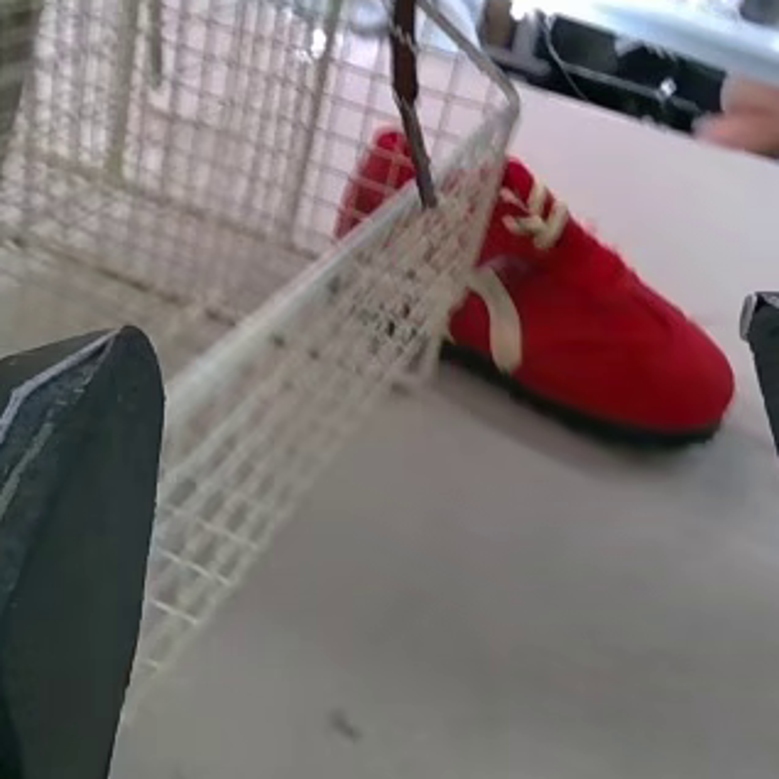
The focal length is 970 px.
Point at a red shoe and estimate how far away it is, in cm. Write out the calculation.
Position in the image: (557, 322)
Opposite edges: (481, 256), (683, 442)
Apparent size = sqrt((683 - 481)**2 + (442 - 256)**2) = 275 px
Physical size ~ 9.8 cm
Depth = focal length * physical size / apparent size = 970 * 9.8 / 275 = 34.6 cm
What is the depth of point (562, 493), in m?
0.312
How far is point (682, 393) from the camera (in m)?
0.337
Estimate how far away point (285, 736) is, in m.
0.212
